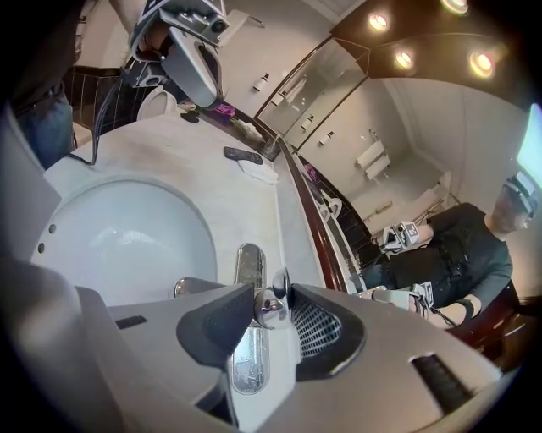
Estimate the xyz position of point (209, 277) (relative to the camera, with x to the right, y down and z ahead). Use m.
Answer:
(-0.104, 0.098, 0.189)

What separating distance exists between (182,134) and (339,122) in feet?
4.436

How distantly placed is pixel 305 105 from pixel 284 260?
1.388m

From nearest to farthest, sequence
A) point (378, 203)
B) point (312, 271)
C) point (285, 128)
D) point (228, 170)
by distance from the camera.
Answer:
point (312, 271) → point (228, 170) → point (285, 128) → point (378, 203)

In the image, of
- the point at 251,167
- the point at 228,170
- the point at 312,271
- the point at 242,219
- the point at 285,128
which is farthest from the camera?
the point at 285,128

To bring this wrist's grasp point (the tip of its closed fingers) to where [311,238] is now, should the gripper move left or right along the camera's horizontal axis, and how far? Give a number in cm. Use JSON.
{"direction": "right", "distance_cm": 9.0}

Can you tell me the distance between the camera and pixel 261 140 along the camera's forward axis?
0.871 m

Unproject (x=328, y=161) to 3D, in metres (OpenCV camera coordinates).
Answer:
(0.637, -0.651, 1.313)

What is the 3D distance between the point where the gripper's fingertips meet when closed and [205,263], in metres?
0.146

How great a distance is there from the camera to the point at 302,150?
4.061 ft

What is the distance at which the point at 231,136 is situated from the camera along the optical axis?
636mm

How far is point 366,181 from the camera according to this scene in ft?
4.700

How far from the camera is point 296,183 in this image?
41.4 cm

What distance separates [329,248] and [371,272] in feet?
2.146

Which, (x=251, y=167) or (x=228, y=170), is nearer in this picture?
(x=228, y=170)

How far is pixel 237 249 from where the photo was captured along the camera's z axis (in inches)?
10.05

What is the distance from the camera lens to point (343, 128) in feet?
3.398

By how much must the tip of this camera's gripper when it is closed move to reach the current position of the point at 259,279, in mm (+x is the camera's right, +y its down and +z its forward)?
(-18, 67, 131)

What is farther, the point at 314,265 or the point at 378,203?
the point at 378,203

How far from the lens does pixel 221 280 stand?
0.647 feet

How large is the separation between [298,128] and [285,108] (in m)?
0.235

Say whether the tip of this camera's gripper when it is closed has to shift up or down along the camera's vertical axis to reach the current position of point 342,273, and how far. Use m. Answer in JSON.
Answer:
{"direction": "down", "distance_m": 0.038}

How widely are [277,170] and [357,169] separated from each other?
4.230 feet

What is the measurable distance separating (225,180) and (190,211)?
16.6 centimetres

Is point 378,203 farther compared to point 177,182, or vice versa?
point 378,203

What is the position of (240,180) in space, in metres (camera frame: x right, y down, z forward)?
(-0.108, -0.130, 0.415)

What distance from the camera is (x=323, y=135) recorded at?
3.653 ft
